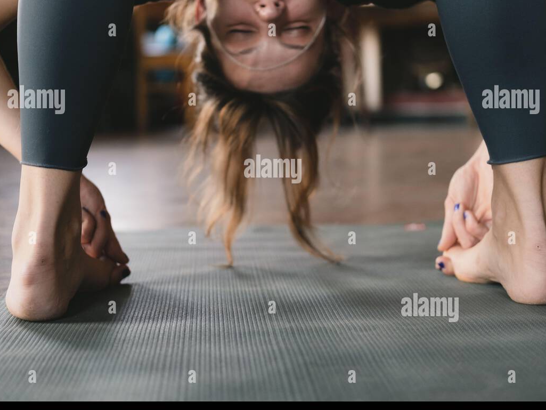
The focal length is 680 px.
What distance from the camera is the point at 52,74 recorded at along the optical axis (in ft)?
2.26

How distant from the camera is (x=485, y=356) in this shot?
23.8 inches

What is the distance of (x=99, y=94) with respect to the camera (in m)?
0.71

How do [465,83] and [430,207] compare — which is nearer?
[465,83]

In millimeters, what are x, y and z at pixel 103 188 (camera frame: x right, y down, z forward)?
(-538, -52, 2169)

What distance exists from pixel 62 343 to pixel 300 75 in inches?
20.5

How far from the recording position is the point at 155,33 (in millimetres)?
6109

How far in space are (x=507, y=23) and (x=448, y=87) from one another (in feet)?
23.5

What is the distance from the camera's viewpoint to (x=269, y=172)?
2.59 metres

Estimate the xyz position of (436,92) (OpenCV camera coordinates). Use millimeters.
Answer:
(1827, -1260, 7657)

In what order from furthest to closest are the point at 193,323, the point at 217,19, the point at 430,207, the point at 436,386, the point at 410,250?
the point at 430,207
the point at 410,250
the point at 217,19
the point at 193,323
the point at 436,386

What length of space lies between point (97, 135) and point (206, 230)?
4.09 meters

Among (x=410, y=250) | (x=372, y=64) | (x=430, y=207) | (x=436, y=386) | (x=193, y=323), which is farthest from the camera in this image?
(x=372, y=64)

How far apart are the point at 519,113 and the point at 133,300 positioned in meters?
0.49

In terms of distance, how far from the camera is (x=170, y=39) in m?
5.94

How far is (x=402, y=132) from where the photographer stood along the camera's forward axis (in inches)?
199

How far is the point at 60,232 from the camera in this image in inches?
28.6

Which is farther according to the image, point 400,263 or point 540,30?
point 400,263

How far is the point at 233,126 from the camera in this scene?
1.06 metres

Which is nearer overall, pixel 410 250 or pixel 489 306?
pixel 489 306

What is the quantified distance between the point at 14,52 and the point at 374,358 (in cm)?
451

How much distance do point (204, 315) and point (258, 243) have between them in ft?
1.62

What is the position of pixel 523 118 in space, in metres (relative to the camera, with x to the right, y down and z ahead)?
(0.27, -0.09, 0.73)
